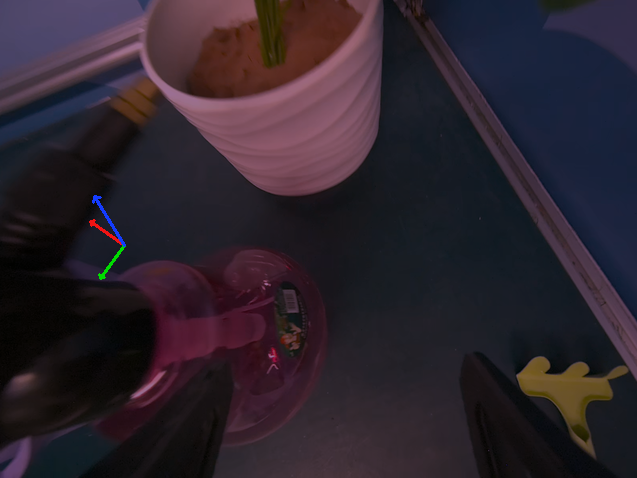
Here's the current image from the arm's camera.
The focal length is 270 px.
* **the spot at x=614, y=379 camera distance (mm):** 231
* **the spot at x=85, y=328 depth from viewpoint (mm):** 100
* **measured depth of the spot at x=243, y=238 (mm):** 346
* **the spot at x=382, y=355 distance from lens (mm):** 276
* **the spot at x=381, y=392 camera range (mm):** 268
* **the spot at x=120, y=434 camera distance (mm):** 155
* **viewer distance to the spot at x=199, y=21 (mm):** 267
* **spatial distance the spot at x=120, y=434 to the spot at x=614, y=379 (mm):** 379
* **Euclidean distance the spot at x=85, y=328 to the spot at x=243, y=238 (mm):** 248
